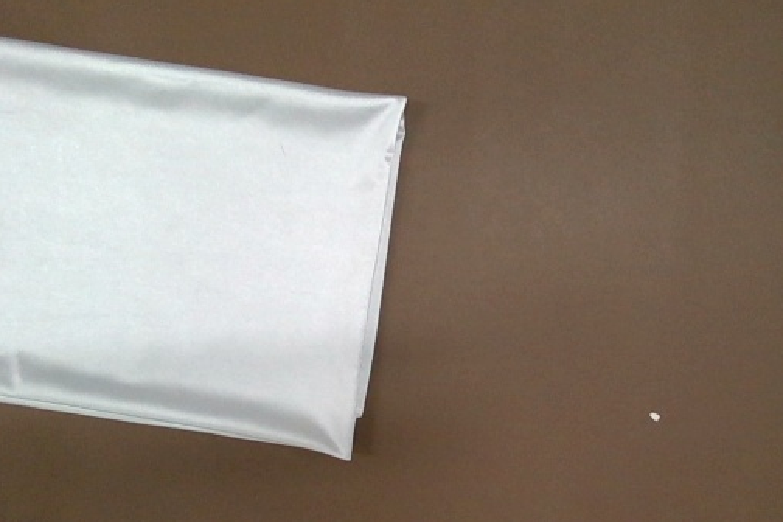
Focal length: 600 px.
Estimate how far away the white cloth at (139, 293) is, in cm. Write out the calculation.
Real size ≈ 34.9 cm
Edges: (121, 418), (173, 65)
Size in pixels = √((173 - 121)² + (418 - 65)²) = 357 px
Distance = focal length · real size / size in pixels = 600 · 34.9 / 357 = 58.7 cm
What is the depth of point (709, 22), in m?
0.548
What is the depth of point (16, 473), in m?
0.619
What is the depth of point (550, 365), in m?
0.590
